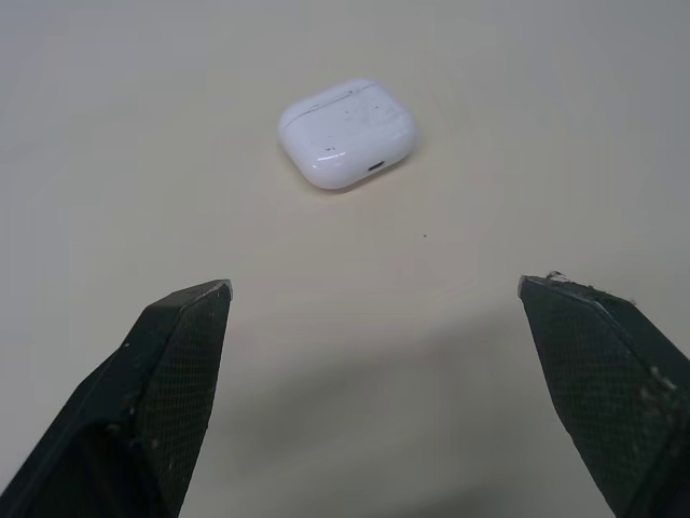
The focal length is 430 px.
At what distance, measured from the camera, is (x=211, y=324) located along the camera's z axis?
0.09 metres

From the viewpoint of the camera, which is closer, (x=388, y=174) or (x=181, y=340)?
(x=181, y=340)

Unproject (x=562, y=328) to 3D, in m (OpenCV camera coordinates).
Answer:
(0.042, 0.013, 0.082)

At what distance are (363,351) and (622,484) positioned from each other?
0.233ft

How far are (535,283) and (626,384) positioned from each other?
3.3 cm

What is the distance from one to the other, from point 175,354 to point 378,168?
115 millimetres

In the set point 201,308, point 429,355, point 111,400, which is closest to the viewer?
point 111,400

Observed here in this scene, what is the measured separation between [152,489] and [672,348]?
8.0 cm

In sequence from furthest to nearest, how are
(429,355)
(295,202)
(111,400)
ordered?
(295,202)
(429,355)
(111,400)

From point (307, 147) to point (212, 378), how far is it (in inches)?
3.84

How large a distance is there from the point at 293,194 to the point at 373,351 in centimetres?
7.3

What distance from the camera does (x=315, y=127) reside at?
159 millimetres

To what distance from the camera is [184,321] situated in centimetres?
7.4

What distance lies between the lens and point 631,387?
63 mm

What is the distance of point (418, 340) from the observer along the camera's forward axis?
0.12m

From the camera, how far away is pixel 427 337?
12.5 centimetres

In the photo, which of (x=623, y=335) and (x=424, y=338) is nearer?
(x=623, y=335)

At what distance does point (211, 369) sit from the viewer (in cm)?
8.6

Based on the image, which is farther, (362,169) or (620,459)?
(362,169)

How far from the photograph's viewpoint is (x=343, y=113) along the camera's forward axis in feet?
0.52

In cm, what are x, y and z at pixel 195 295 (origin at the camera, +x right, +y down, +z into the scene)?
(-2.9, 0.7, 8.3)

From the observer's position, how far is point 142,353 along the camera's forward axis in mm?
64

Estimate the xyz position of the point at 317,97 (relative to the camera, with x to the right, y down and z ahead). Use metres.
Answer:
(-0.011, -0.064, 0.166)
